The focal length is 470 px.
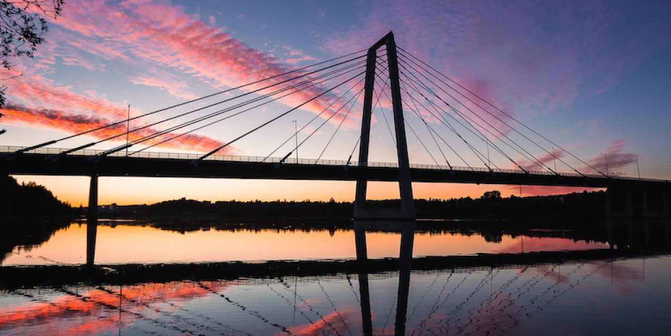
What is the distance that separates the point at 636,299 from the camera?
14874mm

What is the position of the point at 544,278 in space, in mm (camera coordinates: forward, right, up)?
(19759, 8993, -4731)

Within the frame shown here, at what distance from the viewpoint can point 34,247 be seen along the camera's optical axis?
126 ft

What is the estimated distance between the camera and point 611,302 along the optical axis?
14.4 m

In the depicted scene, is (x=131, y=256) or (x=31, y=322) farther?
(x=131, y=256)

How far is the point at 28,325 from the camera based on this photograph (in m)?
12.0

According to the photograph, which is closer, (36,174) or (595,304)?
(595,304)

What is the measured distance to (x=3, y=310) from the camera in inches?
547

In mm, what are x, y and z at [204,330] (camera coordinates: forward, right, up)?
(11292, -3118, -3870)

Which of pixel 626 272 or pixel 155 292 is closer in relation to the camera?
pixel 155 292

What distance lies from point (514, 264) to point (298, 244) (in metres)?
23.0

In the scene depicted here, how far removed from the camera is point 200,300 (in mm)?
15387

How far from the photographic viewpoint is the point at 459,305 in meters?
14.1

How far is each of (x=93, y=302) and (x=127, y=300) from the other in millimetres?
977

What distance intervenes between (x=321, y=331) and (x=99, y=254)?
2739cm

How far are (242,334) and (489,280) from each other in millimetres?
12090

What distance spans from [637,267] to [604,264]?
183 cm

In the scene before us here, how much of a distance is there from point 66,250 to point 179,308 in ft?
90.0

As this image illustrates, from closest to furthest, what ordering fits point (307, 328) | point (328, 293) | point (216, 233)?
1. point (307, 328)
2. point (328, 293)
3. point (216, 233)

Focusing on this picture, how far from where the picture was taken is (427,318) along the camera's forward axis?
482 inches

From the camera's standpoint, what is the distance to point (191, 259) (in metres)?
29.7

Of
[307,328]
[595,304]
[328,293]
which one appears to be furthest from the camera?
[328,293]

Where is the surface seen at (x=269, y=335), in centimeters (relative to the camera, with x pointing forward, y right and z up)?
(1064, -148, -377)
